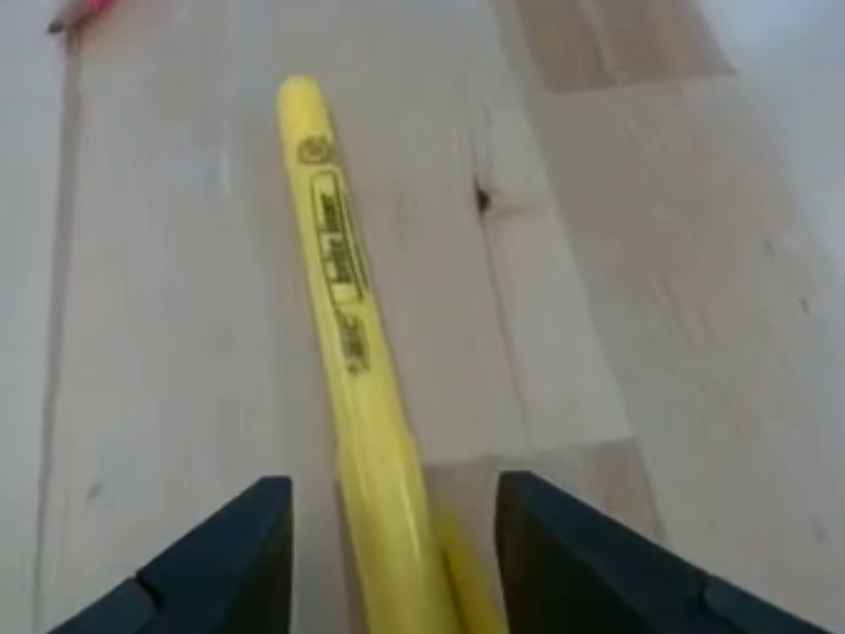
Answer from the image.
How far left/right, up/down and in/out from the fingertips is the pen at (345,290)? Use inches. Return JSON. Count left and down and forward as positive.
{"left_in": 0.3, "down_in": -0.9, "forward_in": 1.3}
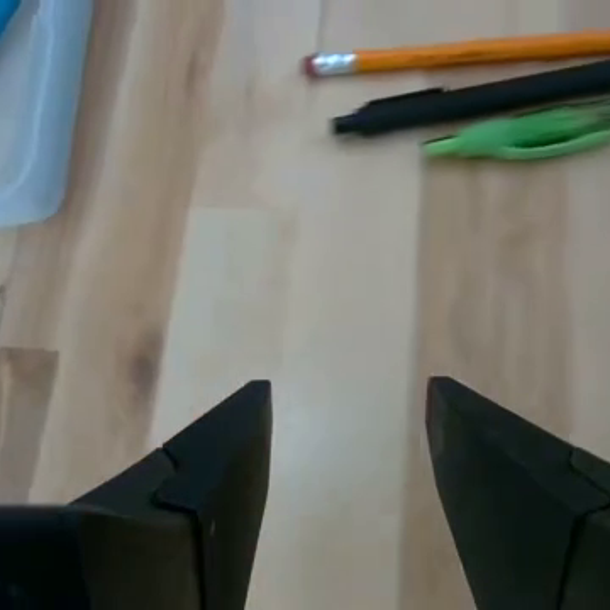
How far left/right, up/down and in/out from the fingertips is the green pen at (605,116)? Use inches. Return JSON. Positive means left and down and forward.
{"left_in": -3.5, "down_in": -2.1, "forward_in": 3.7}
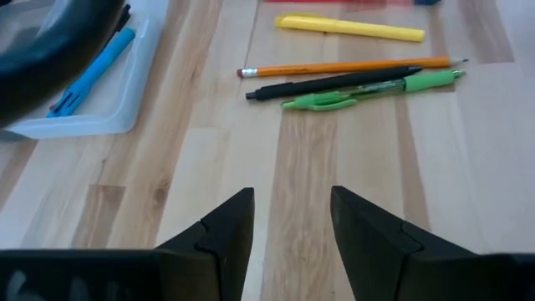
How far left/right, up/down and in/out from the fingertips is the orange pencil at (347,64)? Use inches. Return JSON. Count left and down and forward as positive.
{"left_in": -2.2, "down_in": -1.9, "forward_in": 5.9}
